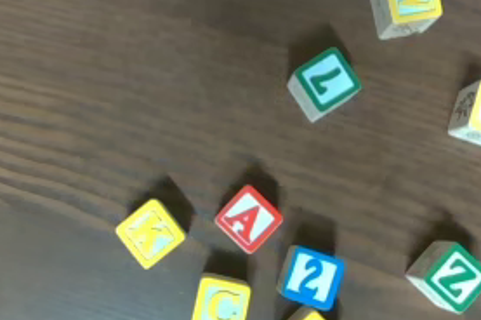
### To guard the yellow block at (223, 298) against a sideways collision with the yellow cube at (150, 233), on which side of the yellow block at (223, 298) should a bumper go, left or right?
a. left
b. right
a.

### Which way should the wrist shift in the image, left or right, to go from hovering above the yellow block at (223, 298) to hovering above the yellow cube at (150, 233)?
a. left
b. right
a.

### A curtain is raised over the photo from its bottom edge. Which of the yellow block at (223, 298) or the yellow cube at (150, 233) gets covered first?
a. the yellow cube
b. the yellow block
b.

